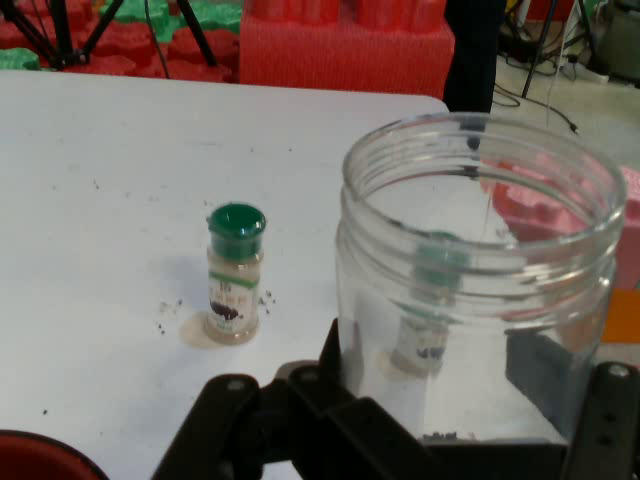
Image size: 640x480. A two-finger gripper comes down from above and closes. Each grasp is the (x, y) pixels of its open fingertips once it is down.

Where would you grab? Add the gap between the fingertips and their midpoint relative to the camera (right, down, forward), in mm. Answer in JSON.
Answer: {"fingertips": [[194, 237], [279, 265]], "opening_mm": 64, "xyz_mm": [-57, 8, 405]}

